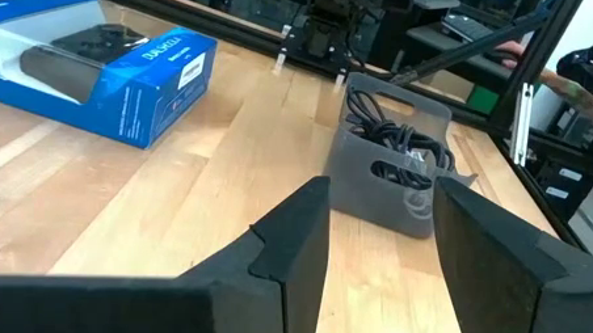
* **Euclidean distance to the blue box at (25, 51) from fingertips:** 38.1 centimeters.
